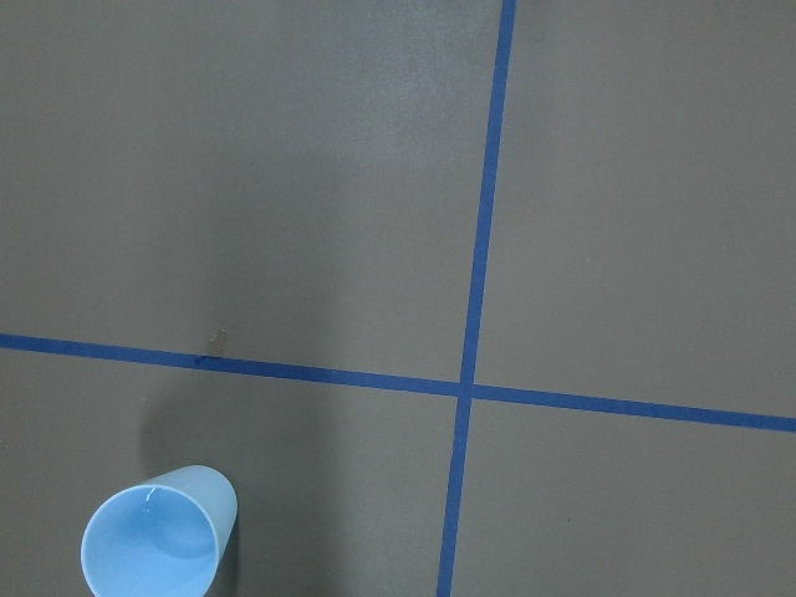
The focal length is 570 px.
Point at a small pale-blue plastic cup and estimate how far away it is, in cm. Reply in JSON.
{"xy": [156, 540], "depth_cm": 39.0}
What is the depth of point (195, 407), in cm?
40.6
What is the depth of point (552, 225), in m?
0.416
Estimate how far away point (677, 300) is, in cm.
41.7
